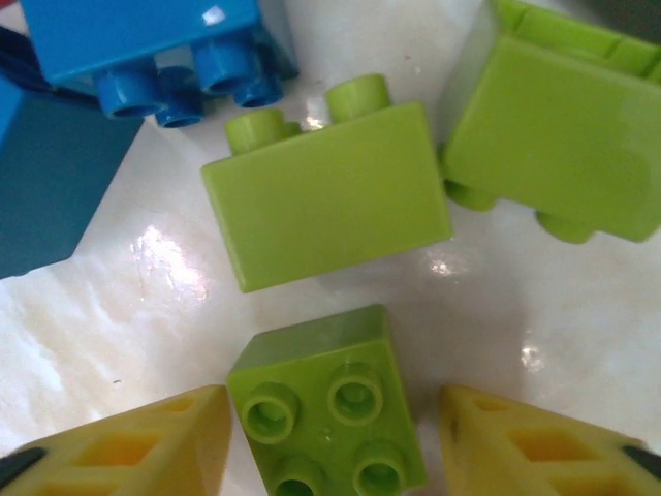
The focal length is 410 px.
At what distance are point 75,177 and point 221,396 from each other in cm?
5.3

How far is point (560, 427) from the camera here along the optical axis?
0.07 meters

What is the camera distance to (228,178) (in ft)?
0.18

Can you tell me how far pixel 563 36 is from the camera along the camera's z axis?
6.7 cm

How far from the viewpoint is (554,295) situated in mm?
86

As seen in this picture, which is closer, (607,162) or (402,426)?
(607,162)

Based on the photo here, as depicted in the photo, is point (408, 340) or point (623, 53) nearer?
point (623, 53)

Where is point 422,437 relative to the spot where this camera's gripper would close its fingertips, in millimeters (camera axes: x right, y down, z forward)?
(21, 9, 3)

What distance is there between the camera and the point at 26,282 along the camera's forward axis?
9.7 cm

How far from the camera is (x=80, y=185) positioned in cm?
8.0

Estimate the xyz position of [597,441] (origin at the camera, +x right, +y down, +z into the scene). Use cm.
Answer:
(4.3, 3.1, 6.5)

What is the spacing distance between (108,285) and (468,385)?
3.41 inches

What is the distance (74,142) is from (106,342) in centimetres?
5.0

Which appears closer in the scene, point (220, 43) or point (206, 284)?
point (220, 43)

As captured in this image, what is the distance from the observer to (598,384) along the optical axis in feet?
0.29

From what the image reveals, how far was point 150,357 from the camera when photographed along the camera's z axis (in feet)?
0.32

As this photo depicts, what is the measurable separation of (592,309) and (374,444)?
54 millimetres

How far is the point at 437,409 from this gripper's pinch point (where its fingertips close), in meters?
0.02

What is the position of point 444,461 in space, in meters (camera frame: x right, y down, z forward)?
(0.025, 0.045, 0.087)

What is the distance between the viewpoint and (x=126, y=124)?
81 mm

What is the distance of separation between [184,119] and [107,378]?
0.220 ft

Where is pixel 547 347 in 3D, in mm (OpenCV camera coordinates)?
(48, 21, 88)

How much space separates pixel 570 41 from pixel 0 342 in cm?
14.0

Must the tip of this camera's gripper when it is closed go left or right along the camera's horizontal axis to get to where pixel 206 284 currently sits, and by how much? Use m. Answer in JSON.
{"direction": "left", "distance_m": 0.029}
